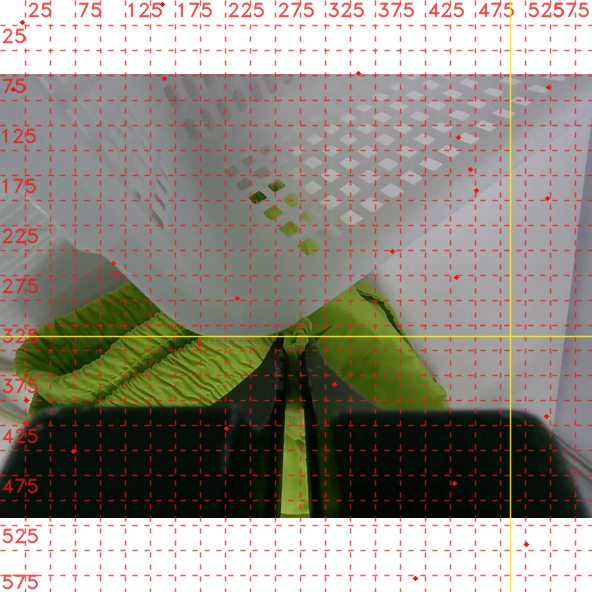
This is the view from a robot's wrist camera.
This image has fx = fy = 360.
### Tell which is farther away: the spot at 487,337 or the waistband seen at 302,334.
My answer is the spot at 487,337.

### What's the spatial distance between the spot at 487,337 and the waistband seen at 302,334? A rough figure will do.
About 37 cm apart.

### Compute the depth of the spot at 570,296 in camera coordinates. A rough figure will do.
49 cm from the camera.

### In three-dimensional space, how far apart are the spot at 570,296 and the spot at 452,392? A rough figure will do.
I get 22 cm.

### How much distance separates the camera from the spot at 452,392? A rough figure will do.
The camera is 46 cm from the spot at 452,392.

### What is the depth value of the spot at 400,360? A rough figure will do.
33 cm.

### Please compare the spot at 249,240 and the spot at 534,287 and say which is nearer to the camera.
the spot at 249,240

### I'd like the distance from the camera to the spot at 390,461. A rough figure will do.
I'd estimate 3 cm.

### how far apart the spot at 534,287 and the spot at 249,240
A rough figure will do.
Close to 40 cm.

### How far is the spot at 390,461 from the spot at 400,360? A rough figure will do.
They're about 31 cm apart.

